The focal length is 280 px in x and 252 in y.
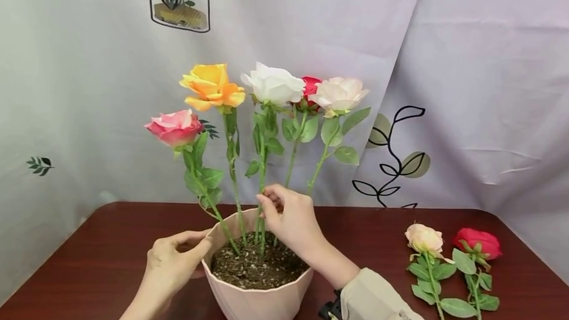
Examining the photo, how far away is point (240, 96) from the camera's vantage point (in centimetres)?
42.5

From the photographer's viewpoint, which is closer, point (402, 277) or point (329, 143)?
point (329, 143)

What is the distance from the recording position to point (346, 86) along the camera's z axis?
0.405 metres

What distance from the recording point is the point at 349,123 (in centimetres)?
42.5

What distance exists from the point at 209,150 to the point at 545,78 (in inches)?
25.79

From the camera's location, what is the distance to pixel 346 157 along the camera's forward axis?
45.5cm

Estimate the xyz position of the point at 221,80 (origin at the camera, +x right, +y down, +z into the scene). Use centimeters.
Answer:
(-8.7, -12.3, 39.2)

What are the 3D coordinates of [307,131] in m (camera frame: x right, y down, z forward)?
(0.039, -0.052, 0.472)

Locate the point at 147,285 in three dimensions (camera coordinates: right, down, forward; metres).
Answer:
(-0.157, 0.159, 0.328)

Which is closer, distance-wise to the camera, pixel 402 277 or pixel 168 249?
pixel 168 249

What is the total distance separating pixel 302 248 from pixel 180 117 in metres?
0.249

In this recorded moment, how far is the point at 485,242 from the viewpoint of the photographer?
55.4 centimetres

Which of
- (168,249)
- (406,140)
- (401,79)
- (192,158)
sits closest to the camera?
(168,249)

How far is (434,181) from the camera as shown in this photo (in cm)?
66.3

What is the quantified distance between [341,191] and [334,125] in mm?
301

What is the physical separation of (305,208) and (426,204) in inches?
18.70

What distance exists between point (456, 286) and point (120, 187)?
755 mm

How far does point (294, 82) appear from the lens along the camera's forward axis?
37.8 centimetres

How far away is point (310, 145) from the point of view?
2.084ft

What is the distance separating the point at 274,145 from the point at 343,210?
14.89 inches

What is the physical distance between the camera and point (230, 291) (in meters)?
0.353

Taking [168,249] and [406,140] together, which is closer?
[168,249]

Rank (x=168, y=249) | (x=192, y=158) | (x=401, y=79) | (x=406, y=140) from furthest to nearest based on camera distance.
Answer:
(x=406, y=140) → (x=401, y=79) → (x=192, y=158) → (x=168, y=249)
